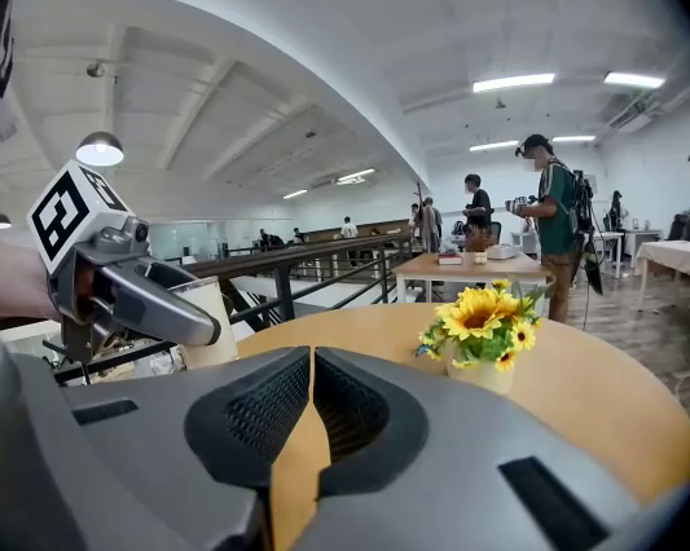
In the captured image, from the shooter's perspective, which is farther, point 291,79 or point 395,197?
point 395,197

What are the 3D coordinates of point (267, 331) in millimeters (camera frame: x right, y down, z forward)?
(-246, 186, 594)

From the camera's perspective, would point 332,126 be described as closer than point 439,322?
No

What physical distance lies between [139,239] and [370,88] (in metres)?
2.853

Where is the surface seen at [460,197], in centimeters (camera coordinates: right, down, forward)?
(352.6, -226.0, 530.7)

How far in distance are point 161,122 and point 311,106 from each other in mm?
3074

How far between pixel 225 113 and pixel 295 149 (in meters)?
2.043

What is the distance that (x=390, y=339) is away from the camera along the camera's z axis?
0.512 m

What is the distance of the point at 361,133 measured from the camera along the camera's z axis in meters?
1.832

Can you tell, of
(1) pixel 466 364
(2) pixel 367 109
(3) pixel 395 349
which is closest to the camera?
(1) pixel 466 364

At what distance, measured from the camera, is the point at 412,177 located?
3.712 meters

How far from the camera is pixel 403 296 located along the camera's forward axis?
4.775ft

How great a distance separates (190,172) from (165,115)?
112.94 inches

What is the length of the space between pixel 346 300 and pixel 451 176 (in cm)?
597.8

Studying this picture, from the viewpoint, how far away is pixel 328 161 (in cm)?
525.8

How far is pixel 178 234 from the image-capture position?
188.30 inches

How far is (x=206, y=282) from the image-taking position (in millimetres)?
146

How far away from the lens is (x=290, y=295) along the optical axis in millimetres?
911

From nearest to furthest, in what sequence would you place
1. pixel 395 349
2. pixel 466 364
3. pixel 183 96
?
1. pixel 466 364
2. pixel 395 349
3. pixel 183 96

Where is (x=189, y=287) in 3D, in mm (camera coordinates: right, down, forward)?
(-126, 13, 132)

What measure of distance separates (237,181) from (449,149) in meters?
6.884

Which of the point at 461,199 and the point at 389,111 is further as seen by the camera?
the point at 461,199

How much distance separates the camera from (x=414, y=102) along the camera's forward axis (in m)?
2.919
